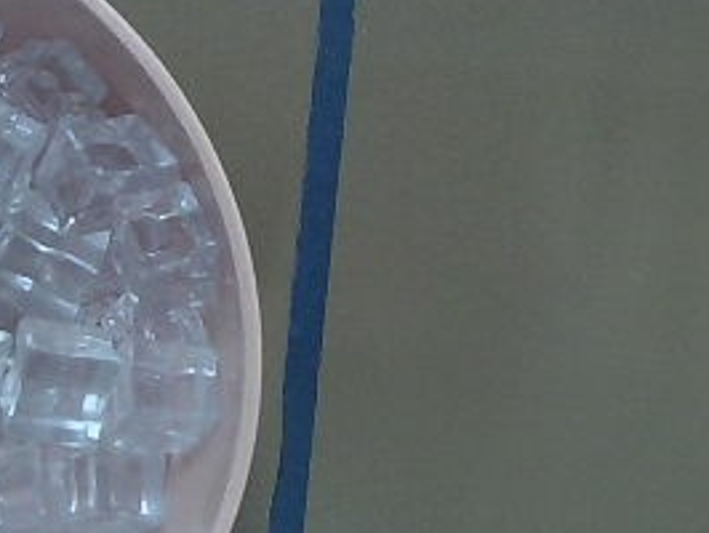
Prompt: How far does pixel x=307, y=294 lie from the point of view of this shot (millimetres)?
Response: About 350 millimetres from the camera.

Prompt: From this vantage point, how far off is pixel x=3, y=153 (millimetres)?
Response: I'd estimate 293 millimetres.

Prompt: From the camera, how far is pixel x=94, y=169 (millimetres)?
Response: I'd estimate 294 millimetres.

Prompt: Tell me by how much pixel x=494, y=427 is farther from the camera than pixel x=134, y=254. Measure in millimetres.
Response: That's about 59 millimetres.

Prompt: In this picture, how far from the camera is pixel x=203, y=462 (millimetres)?
Response: I'd say 295 millimetres.

